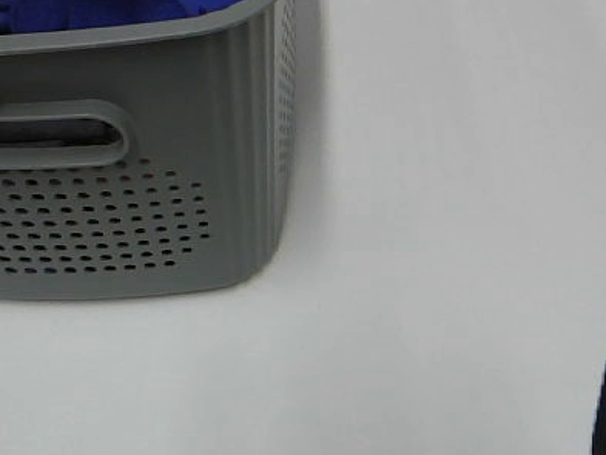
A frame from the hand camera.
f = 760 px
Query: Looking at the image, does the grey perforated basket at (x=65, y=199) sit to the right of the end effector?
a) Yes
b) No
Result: b
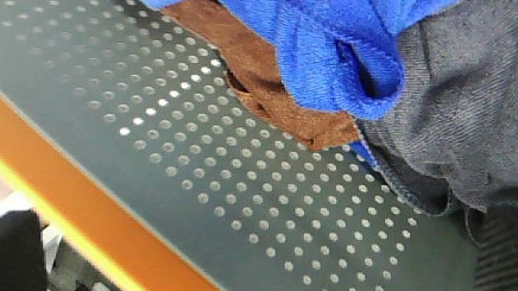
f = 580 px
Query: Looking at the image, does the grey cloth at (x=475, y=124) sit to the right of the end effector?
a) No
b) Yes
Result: b
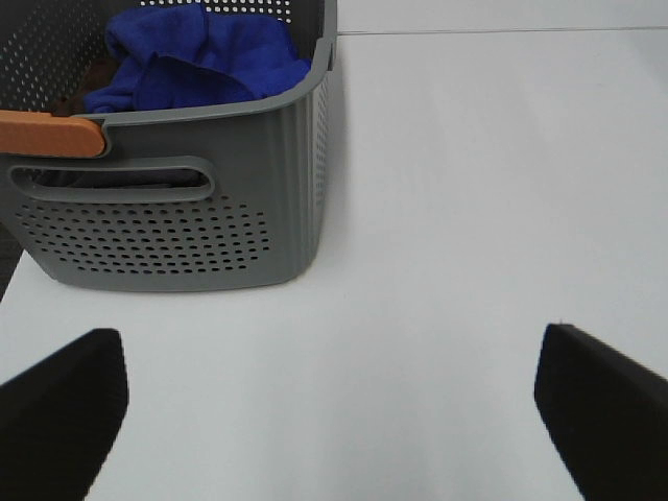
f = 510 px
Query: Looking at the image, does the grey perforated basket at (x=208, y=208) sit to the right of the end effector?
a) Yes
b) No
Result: b
